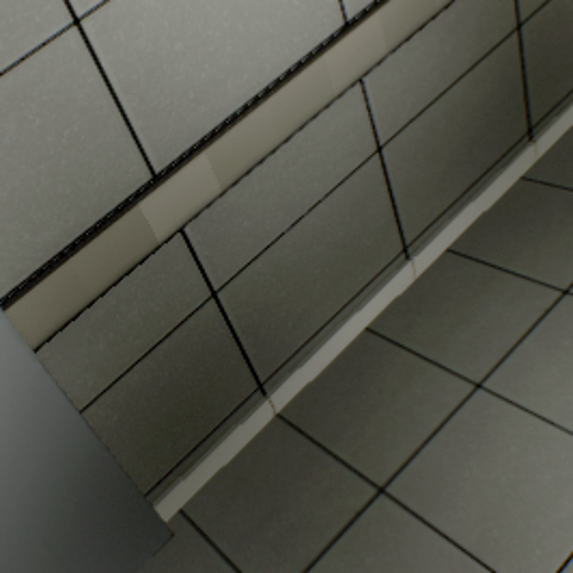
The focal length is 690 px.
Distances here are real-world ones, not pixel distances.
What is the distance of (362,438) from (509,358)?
0.57 m

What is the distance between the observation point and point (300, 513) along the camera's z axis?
2359mm

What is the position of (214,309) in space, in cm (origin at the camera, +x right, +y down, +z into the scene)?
(-25, 7, 227)

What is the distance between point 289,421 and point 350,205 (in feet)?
2.68

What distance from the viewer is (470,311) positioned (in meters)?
2.78

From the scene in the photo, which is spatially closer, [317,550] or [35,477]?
[35,477]

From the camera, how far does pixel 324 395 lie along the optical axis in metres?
2.67

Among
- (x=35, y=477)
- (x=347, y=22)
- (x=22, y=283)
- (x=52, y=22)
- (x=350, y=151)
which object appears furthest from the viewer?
(x=350, y=151)

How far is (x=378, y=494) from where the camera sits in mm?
2347

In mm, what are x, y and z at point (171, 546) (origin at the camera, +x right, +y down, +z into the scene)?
(-411, 889, 2380)

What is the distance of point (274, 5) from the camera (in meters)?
1.99

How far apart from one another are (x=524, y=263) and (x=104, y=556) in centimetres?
188

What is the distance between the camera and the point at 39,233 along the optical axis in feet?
5.63

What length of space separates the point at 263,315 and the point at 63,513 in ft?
3.05

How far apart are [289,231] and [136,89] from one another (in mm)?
802

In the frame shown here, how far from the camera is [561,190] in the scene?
3106 mm

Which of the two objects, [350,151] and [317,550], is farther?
[350,151]

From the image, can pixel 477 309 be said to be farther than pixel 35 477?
Yes

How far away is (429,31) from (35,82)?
149 centimetres

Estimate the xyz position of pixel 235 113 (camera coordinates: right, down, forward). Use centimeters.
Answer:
(-16, -52, 204)

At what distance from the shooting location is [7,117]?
1.54 meters

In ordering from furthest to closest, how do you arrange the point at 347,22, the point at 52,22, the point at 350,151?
the point at 350,151
the point at 347,22
the point at 52,22

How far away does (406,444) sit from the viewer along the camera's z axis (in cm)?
245
